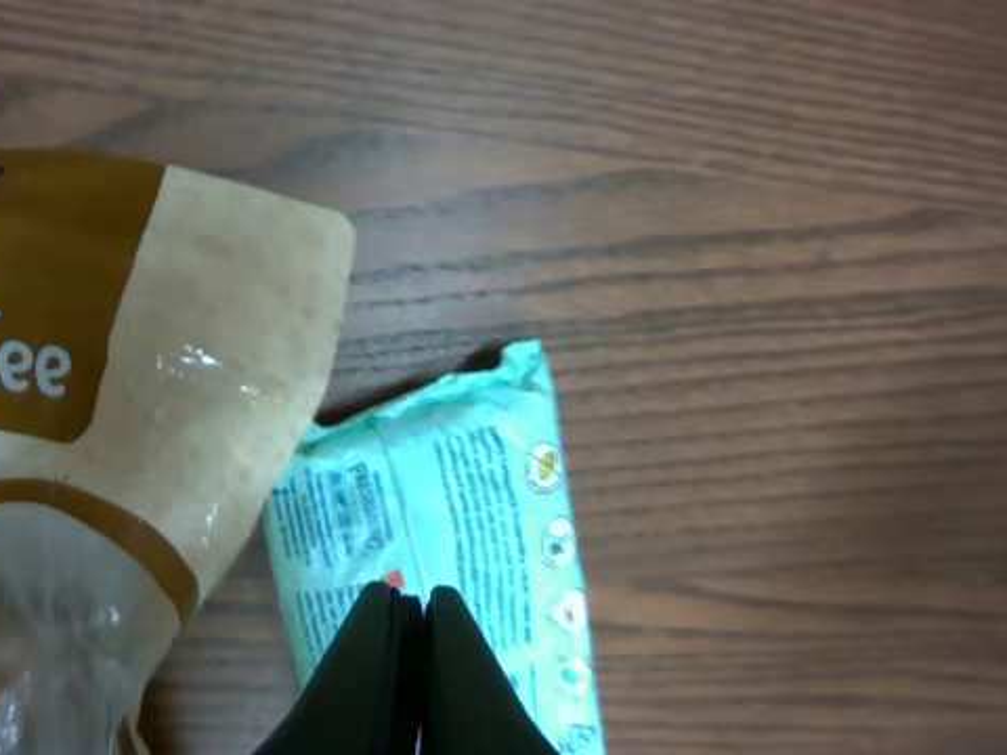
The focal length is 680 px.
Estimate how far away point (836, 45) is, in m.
0.201
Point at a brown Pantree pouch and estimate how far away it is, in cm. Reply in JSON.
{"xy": [40, 317], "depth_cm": 13.0}
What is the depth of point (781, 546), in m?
0.210
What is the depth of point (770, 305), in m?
0.203
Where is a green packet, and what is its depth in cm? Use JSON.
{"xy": [418, 502], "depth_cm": 15.6}
